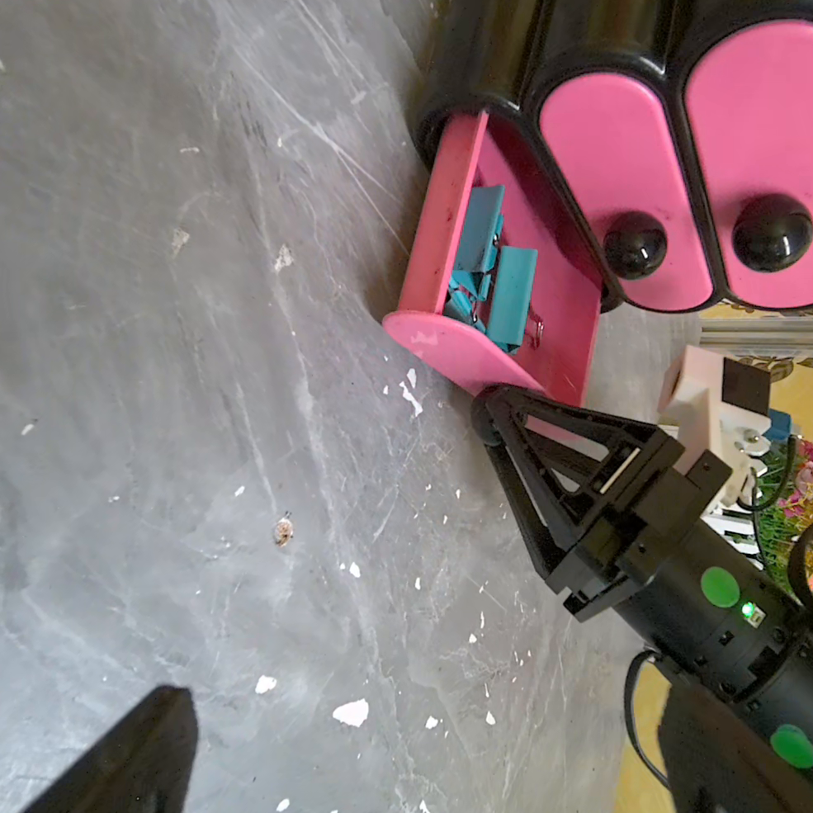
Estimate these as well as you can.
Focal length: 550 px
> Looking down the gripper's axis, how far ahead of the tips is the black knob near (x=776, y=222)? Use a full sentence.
Looking down the gripper's axis, the fingertips are behind the black knob near (x=776, y=222) by 16.2 centimeters.
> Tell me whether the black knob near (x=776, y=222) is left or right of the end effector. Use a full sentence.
For alignment with the black knob near (x=776, y=222), the direction of travel is right.
